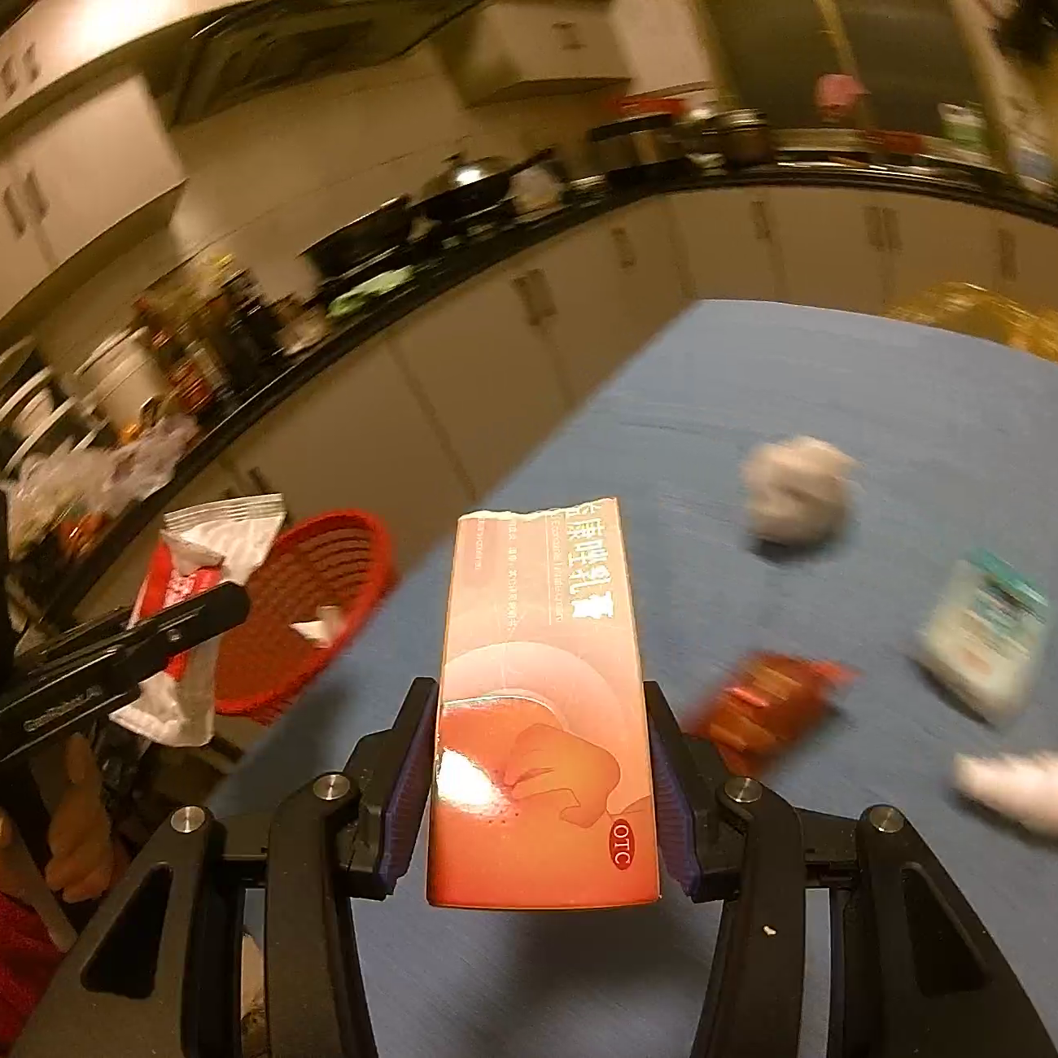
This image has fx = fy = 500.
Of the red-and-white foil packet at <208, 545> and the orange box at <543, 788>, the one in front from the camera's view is the orange box.
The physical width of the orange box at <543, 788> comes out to 4.4 centimetres.
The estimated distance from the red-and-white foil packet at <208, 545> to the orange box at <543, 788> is 19.1 centimetres.
